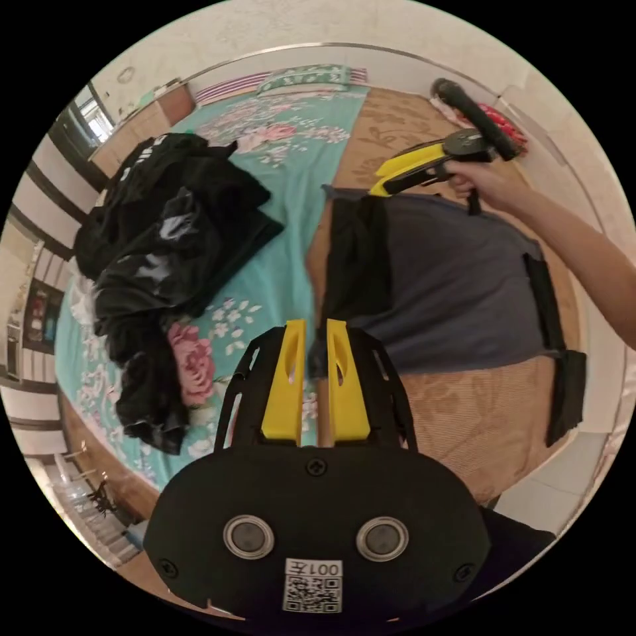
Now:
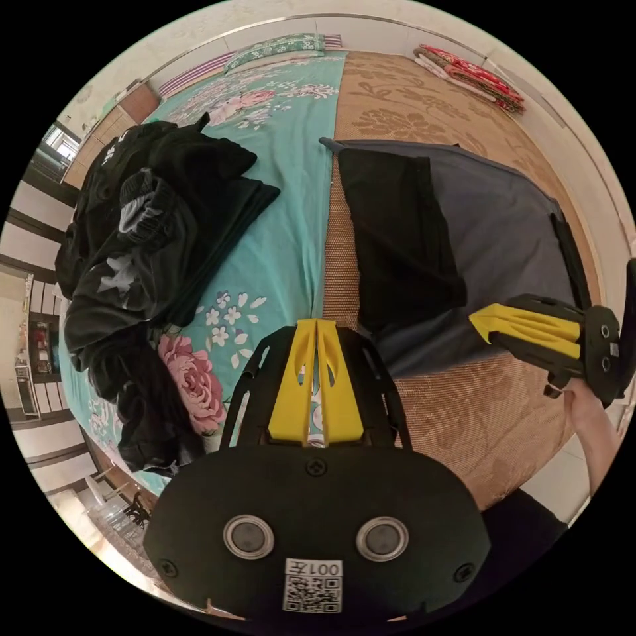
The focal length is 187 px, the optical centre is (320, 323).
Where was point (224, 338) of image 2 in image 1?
[224, 331]
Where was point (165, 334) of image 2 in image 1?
[177, 322]
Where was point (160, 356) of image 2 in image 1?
[168, 338]
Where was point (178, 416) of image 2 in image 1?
[174, 388]
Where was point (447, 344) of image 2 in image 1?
[395, 357]
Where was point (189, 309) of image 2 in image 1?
[202, 306]
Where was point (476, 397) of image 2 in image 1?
[420, 407]
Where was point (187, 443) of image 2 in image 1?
[176, 411]
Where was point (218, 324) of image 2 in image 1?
[222, 321]
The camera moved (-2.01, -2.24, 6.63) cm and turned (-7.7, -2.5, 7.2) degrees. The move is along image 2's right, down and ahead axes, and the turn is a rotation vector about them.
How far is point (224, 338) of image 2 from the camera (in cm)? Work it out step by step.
In image 1: (224, 331)
Lens distortion: too large to triangulate
Estimated depth ≈ 19.2 cm
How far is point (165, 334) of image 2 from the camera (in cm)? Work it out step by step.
In image 1: (177, 322)
Lens distortion: too large to triangulate
Estimated depth ≈ 19.6 cm
